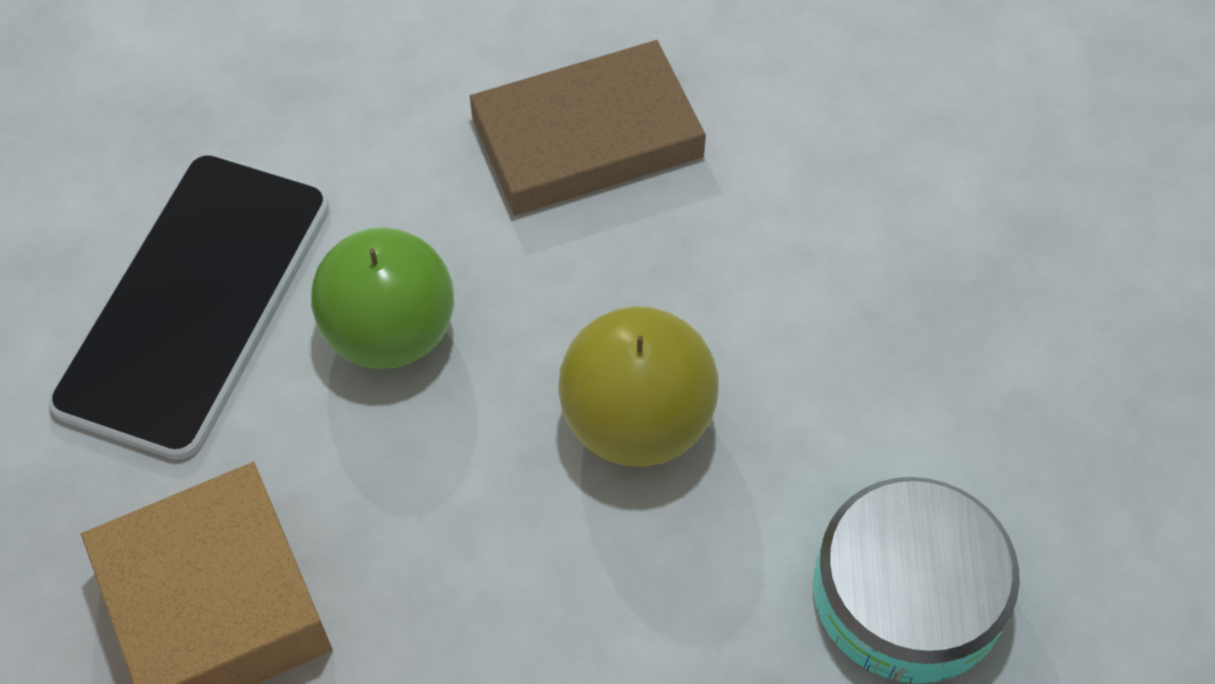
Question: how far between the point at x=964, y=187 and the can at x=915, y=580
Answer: 236 mm

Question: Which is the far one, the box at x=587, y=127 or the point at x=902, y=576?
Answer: the box at x=587, y=127

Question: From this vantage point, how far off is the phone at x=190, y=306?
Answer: 791 mm

